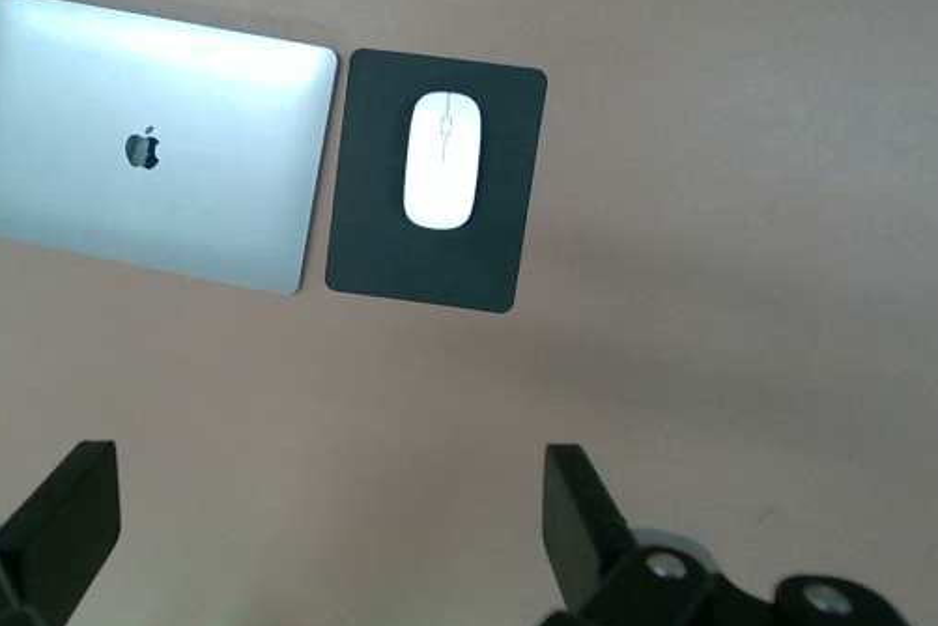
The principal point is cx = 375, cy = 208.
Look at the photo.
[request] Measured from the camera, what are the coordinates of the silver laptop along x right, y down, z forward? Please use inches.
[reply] (-7.9, -2.3, 24.2)
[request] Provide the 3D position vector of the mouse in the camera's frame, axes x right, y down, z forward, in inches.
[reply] (2.3, -2.9, 23.1)
